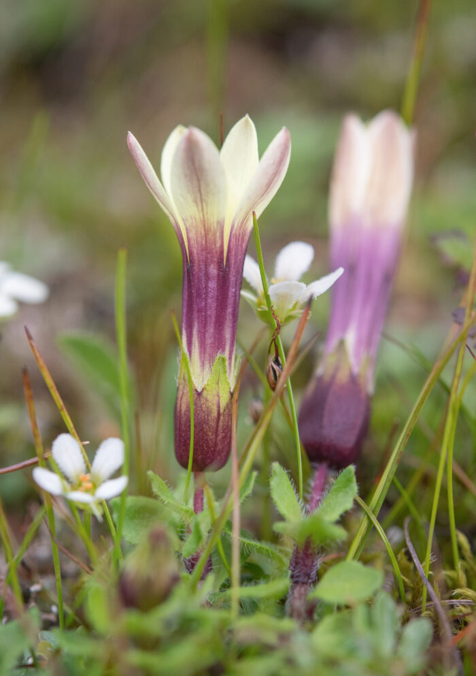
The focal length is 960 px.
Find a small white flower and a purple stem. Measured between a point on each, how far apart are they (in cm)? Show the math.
Small white flower: pixel (287, 281), depth ~ 9.9 cm
Purple stem: pixel (305, 559), depth ~ 9.4 cm
Gap in the image plane ~ 2.7 cm
Depth gap = 9.9 - 9.4 = 0.5 cm
Distance = sqrt(gap in the image plane**2 + depth gap**2) = sqrt(2.7**2 + 0.5**2) = 2.7 cm
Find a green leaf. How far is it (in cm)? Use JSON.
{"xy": [95, 366], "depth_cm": 13.9}
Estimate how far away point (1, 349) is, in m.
0.159
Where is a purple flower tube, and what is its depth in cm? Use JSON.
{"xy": [362, 282], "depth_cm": 11.9}
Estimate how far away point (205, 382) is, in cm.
9.9
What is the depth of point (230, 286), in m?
0.100
